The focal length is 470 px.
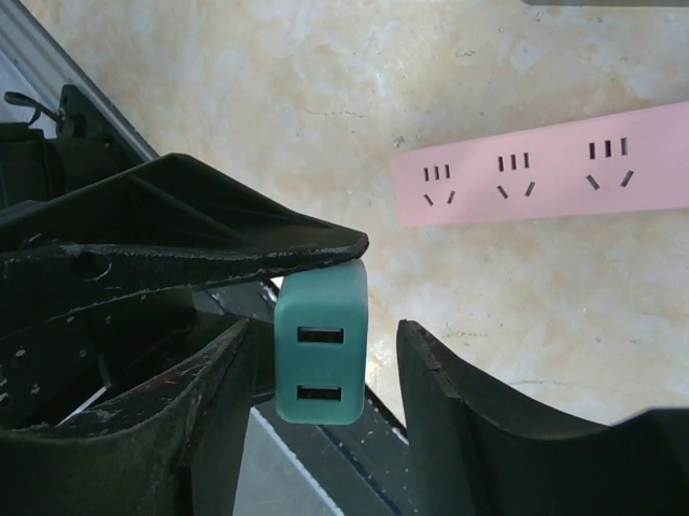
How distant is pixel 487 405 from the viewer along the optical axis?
0.255ft

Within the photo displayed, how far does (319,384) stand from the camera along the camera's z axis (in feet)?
0.43

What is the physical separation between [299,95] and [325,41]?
0.135ft

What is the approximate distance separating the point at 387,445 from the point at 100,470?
345 mm

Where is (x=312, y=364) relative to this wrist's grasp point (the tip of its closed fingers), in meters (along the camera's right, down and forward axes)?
(-0.004, 0.008, -0.020)

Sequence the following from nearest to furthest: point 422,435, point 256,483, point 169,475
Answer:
point 169,475 → point 422,435 → point 256,483

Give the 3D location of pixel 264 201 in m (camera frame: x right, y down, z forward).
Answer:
(-0.028, -0.020, 0.162)

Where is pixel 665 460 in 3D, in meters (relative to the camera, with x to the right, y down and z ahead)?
(0.024, 0.015, 0.034)

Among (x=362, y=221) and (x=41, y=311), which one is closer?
(x=41, y=311)

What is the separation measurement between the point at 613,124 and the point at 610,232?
0.06 m

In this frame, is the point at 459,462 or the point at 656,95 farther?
the point at 656,95

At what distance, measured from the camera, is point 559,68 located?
0.24 m

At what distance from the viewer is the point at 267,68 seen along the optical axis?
1.122 feet

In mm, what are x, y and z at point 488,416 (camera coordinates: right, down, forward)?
(22, 24, 71)

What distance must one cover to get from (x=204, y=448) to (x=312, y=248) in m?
0.07

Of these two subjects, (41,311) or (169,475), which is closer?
(169,475)

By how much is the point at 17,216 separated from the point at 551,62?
0.24 m

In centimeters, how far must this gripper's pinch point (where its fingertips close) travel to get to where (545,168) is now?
14.4

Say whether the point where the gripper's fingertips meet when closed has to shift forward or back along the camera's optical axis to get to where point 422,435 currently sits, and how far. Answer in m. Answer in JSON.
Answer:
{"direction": "back", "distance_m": 0.044}

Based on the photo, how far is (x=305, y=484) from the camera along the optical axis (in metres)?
0.44

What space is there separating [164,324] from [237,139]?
226 mm

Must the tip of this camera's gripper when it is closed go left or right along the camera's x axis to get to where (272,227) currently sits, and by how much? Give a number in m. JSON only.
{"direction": "left", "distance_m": 0.019}

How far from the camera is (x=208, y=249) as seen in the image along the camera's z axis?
135 millimetres

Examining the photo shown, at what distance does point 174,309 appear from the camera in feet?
0.63

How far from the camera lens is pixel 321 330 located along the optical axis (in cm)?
12.6

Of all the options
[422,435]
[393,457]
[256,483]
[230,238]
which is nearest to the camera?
[422,435]

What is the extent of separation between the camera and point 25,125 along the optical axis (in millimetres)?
390
